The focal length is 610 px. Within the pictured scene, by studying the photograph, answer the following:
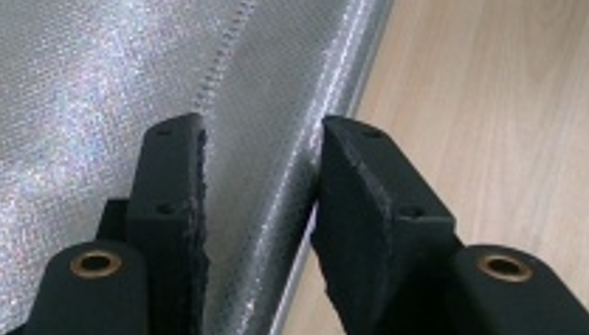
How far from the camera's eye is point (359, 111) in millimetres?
343

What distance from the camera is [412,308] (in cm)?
8.0

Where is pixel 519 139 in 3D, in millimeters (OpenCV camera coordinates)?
(117, -16, 342)

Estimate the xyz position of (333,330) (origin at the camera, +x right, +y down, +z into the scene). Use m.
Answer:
(0.017, 0.076, 0.297)

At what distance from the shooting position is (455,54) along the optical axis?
14.17 inches

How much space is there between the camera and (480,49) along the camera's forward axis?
363 mm

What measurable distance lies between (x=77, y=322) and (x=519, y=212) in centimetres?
29.5

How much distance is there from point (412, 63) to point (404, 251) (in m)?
0.292

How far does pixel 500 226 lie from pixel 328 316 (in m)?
0.097

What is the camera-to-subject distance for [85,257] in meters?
0.072

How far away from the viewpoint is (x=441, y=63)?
14.07 inches

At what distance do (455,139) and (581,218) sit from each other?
70 millimetres

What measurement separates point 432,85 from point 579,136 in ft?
0.257

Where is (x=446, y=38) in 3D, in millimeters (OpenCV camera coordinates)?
(86, -75, 364)

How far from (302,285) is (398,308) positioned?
22.9 cm

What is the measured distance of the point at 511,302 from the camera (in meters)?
0.070

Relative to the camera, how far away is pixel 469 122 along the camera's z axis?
34.4 centimetres

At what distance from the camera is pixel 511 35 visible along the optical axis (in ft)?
1.206
